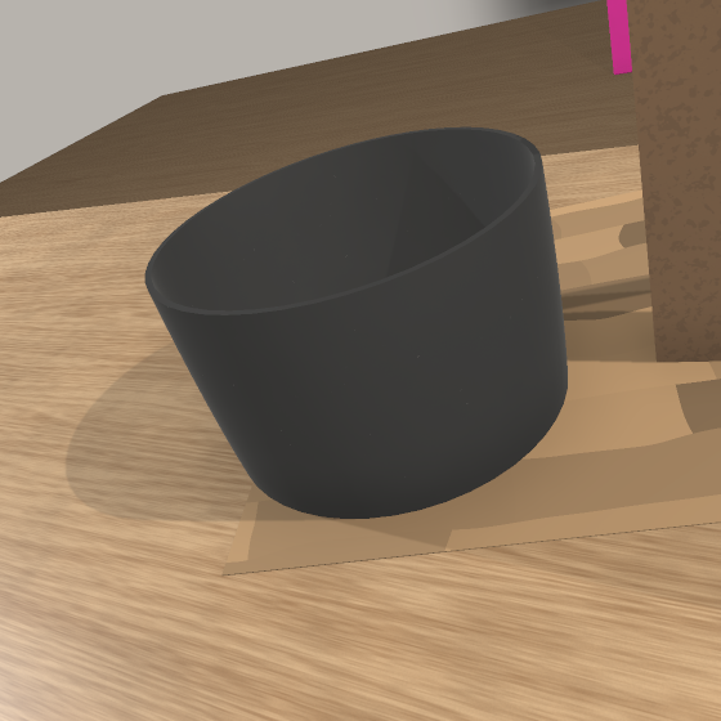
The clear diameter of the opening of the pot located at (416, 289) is 21 centimetres.
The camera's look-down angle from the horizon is 31 deg.
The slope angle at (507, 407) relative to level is 87 deg.
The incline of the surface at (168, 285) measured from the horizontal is 89 deg.
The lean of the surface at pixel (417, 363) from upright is 1 deg.
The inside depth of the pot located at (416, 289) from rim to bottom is 13 centimetres.
